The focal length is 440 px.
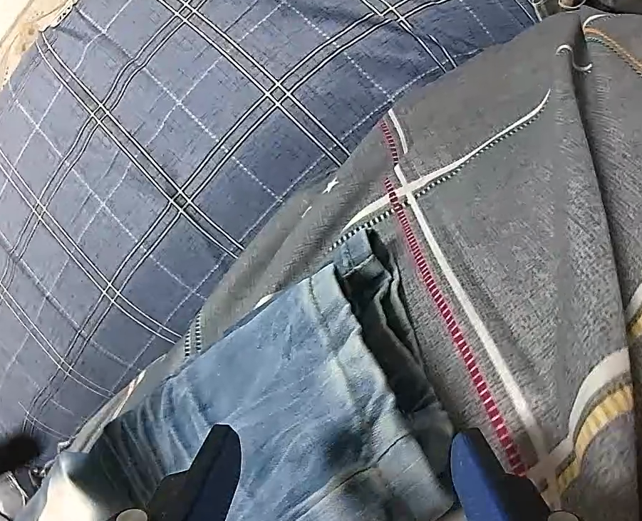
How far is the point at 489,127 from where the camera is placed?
0.311m

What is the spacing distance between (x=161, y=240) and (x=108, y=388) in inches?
10.23

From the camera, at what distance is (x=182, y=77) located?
1.563ft

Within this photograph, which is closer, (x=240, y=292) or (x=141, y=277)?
(x=240, y=292)

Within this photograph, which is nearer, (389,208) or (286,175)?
(389,208)

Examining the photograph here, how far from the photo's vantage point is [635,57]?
0.757ft

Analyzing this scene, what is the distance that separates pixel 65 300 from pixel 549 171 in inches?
24.13

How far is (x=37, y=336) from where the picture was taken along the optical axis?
0.581 meters

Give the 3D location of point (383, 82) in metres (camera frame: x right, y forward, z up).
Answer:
(0.066, 0.455, 0.199)

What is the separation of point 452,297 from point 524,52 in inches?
10.93

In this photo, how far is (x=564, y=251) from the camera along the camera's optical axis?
0.194m

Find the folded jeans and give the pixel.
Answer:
[293, 392]

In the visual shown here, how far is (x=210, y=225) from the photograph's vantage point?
20.30 inches

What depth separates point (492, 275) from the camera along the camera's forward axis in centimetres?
22.1

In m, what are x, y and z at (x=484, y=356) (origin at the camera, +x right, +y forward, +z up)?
(0.077, 0.195, -0.044)

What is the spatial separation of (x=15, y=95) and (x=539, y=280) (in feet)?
2.314

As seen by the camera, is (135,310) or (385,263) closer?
(385,263)

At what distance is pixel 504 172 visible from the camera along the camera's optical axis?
26.4 cm
